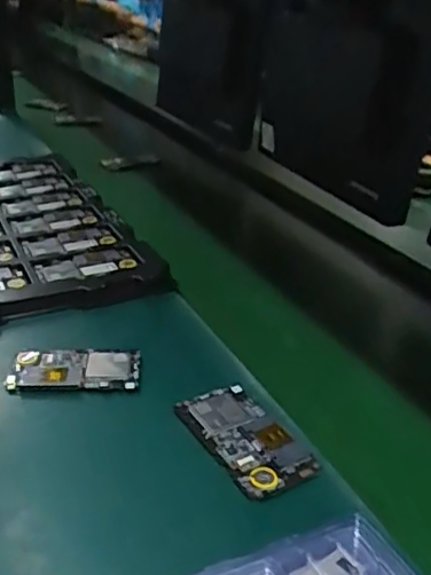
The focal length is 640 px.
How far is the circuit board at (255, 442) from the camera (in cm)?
52.5
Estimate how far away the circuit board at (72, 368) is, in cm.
61.8
